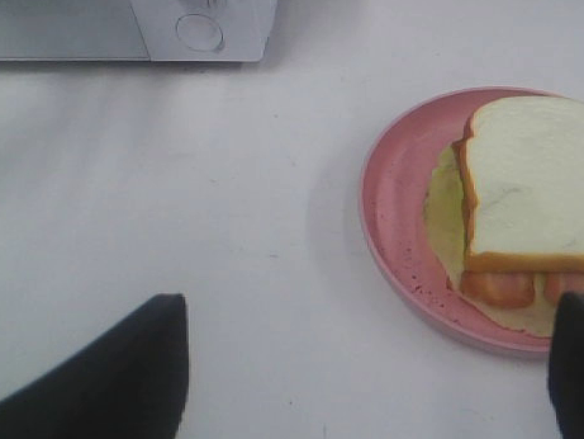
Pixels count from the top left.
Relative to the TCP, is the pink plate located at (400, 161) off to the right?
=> yes
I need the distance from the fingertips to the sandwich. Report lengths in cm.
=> 27.5 cm
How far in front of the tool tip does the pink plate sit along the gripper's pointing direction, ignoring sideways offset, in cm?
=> 33.2 cm
